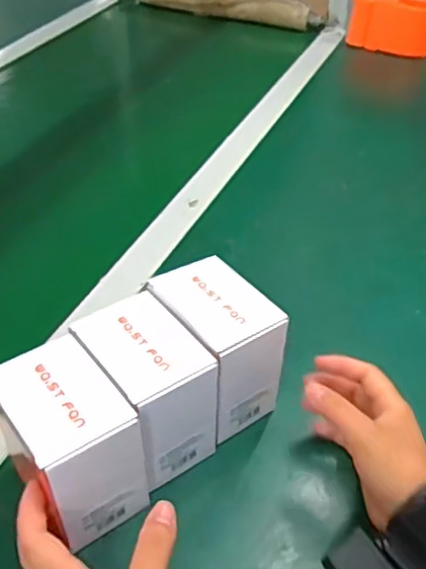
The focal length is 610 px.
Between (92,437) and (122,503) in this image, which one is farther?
(122,503)

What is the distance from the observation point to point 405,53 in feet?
3.43

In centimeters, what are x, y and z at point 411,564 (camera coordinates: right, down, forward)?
(11.7, 16.4, 34.1)

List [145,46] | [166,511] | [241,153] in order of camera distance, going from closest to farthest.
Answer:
[166,511] → [241,153] → [145,46]

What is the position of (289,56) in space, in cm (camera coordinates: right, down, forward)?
(14.3, -41.9, 116.3)

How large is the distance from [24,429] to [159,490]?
12.2cm

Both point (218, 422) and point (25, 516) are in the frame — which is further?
point (218, 422)

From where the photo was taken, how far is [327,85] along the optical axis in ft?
3.21

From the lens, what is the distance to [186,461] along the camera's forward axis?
0.42 meters

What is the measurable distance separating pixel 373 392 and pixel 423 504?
85 millimetres

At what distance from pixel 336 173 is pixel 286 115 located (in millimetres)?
166

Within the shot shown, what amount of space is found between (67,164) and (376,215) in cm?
73.7

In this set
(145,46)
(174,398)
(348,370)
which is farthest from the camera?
(145,46)

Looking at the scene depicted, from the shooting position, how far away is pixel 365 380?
1.357ft

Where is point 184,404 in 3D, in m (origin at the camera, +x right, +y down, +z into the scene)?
(-0.019, 0.078, 0.391)

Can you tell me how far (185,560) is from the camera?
0.40m

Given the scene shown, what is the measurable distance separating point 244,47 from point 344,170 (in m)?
0.54

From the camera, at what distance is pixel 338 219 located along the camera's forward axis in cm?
68.1

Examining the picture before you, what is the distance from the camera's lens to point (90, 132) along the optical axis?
1264 millimetres

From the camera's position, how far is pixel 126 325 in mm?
405

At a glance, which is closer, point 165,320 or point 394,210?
point 165,320

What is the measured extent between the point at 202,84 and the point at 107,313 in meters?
0.92

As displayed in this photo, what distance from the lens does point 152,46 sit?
1.20 meters
